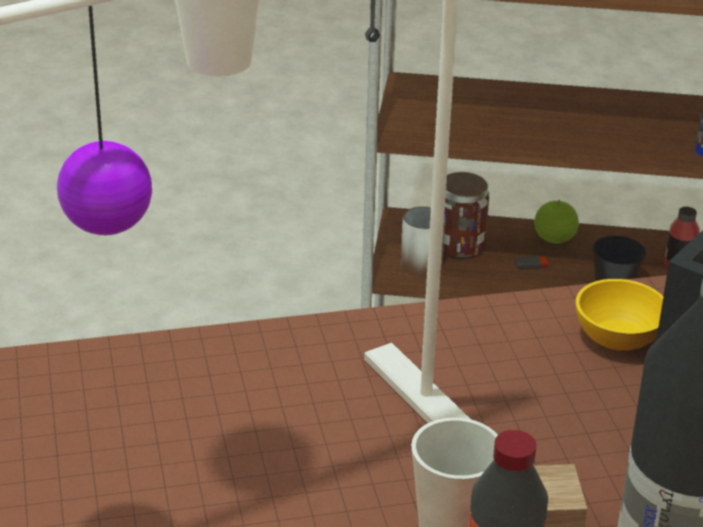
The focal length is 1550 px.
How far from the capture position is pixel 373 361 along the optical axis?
1.428 meters

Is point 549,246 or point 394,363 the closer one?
point 394,363

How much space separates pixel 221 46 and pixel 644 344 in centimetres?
55.6

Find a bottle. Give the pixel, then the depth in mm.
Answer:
(510, 486), 1104 mm

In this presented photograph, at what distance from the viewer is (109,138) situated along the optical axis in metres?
3.544

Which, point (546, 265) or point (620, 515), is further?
point (546, 265)

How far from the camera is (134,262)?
3129 mm

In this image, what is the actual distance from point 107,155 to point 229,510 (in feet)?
1.155

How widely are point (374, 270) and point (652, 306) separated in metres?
1.160

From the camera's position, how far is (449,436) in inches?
48.74

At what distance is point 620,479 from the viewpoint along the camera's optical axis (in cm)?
131.7

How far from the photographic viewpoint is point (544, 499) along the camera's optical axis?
112.0cm

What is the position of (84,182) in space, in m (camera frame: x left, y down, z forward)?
(0.182, -0.056, 1.062)

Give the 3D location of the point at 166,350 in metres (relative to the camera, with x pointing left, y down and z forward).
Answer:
(0.173, 0.082, 1.451)

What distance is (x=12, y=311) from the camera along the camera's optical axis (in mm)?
2981

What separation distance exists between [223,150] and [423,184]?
18.33 inches

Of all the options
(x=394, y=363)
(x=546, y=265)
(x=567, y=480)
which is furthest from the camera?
(x=546, y=265)

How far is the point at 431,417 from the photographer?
136.2cm

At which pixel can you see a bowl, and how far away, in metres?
(619, 313), 1.502 metres
